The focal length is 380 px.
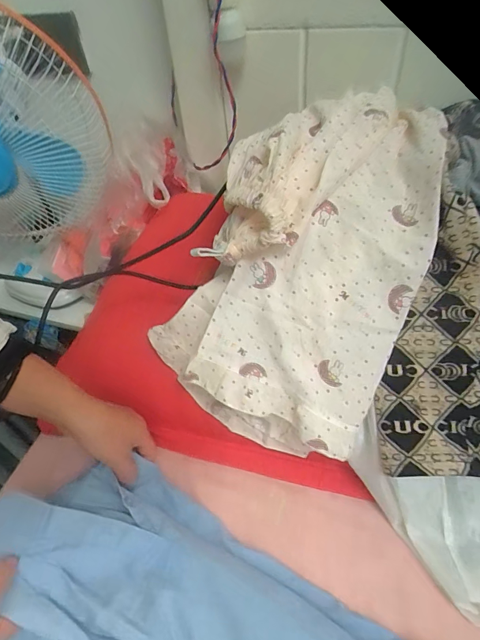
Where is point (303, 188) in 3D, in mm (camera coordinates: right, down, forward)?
(59, -123, 359)

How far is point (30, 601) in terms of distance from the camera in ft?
1.082

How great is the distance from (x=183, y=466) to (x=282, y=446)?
0.119 m

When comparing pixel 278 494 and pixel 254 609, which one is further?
pixel 278 494

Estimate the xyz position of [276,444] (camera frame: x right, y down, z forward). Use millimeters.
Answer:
(39, 134, 414)

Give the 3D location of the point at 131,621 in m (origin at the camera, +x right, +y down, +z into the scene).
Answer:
(-0.093, 0.259, 0.330)

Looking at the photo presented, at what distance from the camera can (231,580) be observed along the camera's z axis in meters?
0.349

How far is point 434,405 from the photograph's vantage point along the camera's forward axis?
35.9 centimetres

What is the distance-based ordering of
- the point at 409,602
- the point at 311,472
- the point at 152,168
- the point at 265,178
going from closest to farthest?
the point at 265,178, the point at 409,602, the point at 311,472, the point at 152,168

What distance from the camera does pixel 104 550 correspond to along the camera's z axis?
0.363 m

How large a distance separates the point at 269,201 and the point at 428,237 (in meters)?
0.148

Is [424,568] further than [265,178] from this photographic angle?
Yes

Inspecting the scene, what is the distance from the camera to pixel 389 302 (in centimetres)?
35.1

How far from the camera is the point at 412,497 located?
380 millimetres

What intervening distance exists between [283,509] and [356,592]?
9.7 centimetres

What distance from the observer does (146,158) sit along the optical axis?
0.568m

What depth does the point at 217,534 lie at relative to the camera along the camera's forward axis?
380mm

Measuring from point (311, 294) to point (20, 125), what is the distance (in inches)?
19.51

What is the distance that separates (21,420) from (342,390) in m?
0.673

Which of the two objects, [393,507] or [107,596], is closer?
[107,596]

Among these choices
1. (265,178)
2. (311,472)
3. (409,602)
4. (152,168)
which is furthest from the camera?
(152,168)

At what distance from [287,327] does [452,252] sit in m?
0.171

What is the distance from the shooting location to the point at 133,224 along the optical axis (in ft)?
1.944
